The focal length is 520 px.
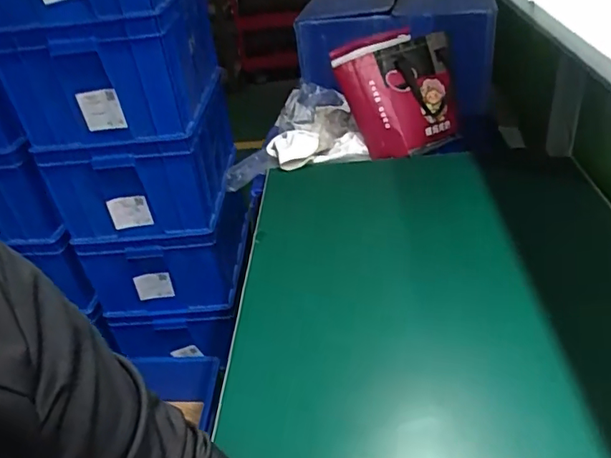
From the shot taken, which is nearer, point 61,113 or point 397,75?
point 397,75

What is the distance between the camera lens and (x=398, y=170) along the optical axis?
1080 millimetres

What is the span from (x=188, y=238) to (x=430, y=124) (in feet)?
2.32

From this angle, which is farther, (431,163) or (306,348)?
(306,348)

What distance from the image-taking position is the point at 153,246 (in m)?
1.45

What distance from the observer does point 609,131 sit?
35.84 inches

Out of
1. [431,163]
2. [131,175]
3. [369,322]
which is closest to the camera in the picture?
[431,163]

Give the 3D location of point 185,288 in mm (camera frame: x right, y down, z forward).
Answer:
(-350, 173, 1523)

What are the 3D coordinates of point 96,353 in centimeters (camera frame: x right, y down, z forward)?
(-11.4, 6.8, 28.5)

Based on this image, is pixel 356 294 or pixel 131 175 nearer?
pixel 356 294

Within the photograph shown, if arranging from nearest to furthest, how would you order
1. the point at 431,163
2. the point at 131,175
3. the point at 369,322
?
the point at 431,163 → the point at 369,322 → the point at 131,175

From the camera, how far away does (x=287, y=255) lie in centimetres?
122.1

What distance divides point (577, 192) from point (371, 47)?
0.50 metres

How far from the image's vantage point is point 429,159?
1.06m

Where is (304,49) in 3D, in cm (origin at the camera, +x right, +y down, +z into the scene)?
(-0.2, -50.7, 146.7)

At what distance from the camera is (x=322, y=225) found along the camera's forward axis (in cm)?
115.8

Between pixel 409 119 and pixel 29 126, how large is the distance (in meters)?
0.90

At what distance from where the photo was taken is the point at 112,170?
1310mm

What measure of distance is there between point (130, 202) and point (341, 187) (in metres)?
0.60

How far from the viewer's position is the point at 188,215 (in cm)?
141.9

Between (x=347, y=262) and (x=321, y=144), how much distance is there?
274 millimetres

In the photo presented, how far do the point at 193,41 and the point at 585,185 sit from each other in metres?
1.10

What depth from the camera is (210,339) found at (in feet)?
5.18
